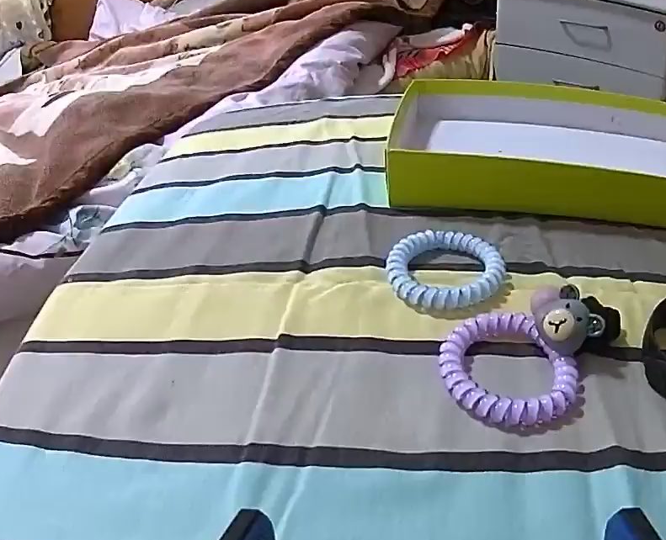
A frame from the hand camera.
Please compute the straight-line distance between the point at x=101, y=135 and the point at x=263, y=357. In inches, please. I get 21.6 in.
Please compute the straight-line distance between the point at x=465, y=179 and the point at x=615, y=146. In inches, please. I get 6.3 in.
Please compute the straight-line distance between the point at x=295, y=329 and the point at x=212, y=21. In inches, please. I get 49.9 in.
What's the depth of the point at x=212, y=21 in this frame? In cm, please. The point at x=212, y=21 sits about 122.8 cm away.
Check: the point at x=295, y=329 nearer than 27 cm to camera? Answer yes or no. yes
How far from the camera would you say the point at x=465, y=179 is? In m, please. It's about 0.259 m away.
